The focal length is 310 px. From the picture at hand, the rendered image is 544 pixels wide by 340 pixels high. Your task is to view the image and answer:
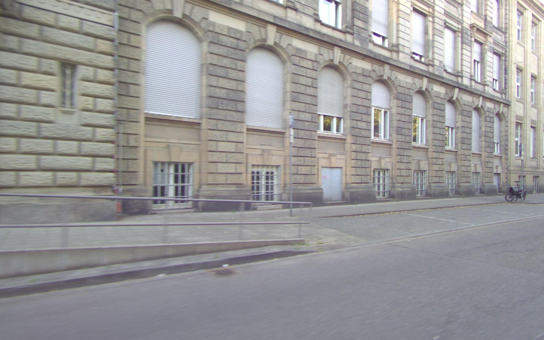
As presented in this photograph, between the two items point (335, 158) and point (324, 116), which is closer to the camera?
point (335, 158)

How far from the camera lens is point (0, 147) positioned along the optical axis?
643cm

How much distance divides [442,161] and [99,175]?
1903 centimetres

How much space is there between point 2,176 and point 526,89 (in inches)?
1424

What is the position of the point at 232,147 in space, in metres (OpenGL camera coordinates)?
(-1.34, 0.72, -10.80)

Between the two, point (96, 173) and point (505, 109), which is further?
point (505, 109)

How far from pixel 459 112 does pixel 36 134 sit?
874 inches

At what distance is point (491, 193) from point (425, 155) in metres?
7.19

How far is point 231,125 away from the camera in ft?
35.2

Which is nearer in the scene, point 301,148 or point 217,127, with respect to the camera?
point 217,127

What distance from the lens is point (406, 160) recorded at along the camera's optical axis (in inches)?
671

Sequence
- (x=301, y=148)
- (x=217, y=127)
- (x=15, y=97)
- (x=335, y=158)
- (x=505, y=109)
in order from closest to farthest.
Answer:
(x=15, y=97)
(x=217, y=127)
(x=301, y=148)
(x=335, y=158)
(x=505, y=109)

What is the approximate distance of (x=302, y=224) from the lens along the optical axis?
28.0 feet

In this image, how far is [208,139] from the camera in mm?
10289

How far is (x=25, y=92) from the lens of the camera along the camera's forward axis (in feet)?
21.7

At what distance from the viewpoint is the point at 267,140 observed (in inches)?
473

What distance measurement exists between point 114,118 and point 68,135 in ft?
4.99

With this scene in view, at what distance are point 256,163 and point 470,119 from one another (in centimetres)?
1797

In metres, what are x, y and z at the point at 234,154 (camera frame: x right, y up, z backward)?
(-1.29, 0.52, -10.85)

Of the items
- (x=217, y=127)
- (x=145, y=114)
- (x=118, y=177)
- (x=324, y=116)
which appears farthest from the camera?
(x=324, y=116)

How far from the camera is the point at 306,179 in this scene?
42.1 ft

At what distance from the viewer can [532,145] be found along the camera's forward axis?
2865cm

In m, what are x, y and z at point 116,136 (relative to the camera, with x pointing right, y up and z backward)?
(-4.30, 0.89, -8.64)
